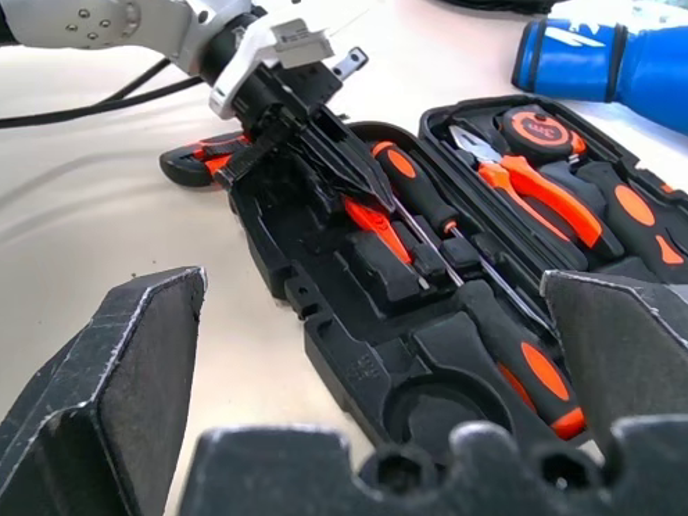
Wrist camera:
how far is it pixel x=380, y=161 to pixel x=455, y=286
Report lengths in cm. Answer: About 10.9 cm.
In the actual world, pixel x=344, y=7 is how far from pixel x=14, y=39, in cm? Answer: About 16.2 cm.
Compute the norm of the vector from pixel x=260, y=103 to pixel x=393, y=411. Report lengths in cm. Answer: About 17.4 cm.
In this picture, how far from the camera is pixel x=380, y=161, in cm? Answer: About 36.4 cm.
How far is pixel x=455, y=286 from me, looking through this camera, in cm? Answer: About 29.8 cm.
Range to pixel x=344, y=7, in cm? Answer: About 26.5 cm.
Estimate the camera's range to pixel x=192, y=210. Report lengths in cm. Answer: About 33.5 cm.
